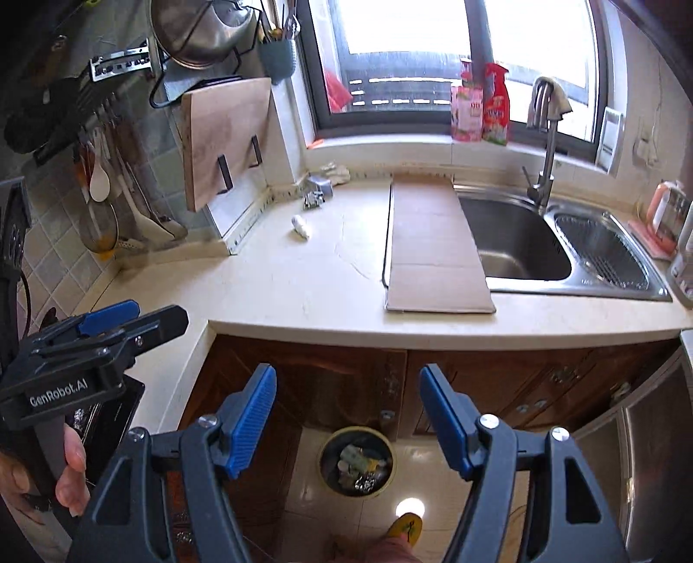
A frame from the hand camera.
<question>How far off is point (364, 470) from whoever took this picture? Round it.</question>
<answer>It's about 77 cm away.</answer>
<question>Which is the far one, point (382, 344) or point (412, 393)?</question>
<answer>Point (412, 393), by depth.</answer>
<question>From the camera, how far is point (202, 203)? Round it.</question>
<answer>I'd estimate 42 cm.</answer>
<question>Point (232, 290) further away than point (300, 444)? Return a boolean.</question>
<answer>false</answer>
